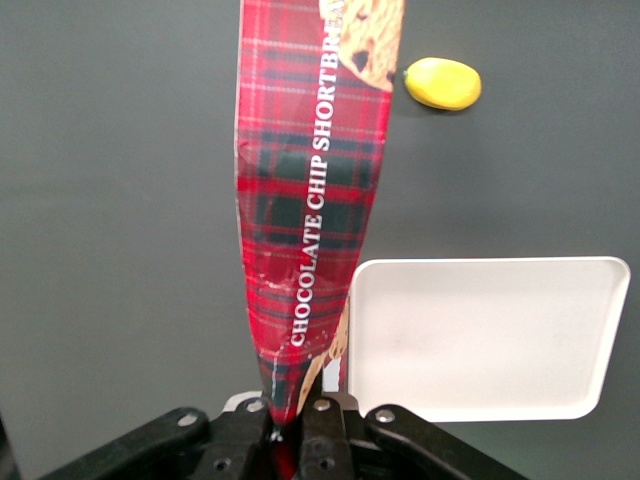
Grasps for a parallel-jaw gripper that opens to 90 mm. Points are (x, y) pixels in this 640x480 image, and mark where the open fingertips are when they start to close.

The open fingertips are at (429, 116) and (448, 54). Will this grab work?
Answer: Yes

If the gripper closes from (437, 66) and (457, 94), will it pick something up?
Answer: No

